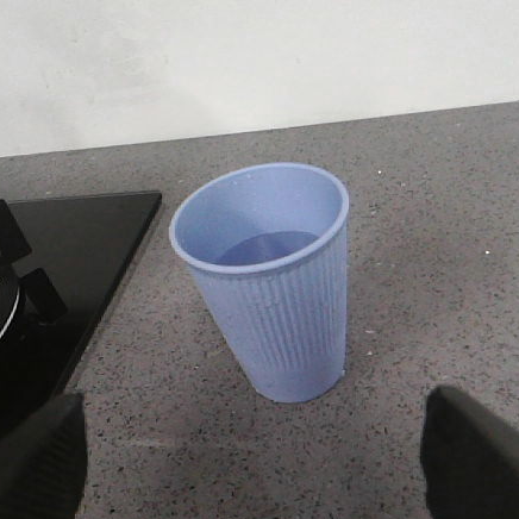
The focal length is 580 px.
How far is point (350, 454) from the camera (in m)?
0.282
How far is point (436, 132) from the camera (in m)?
0.487
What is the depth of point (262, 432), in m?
0.302
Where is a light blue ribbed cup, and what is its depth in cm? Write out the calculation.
Location: (260, 235)
Opposite edges: (255, 388), (259, 165)
Apparent size = √((259 - 255)² + (388 - 165)²) = 223 px
Real size ≈ 11.6 cm
Depth = focal length · real size / apparent size = 580 · 11.6 / 223 = 30.2 cm
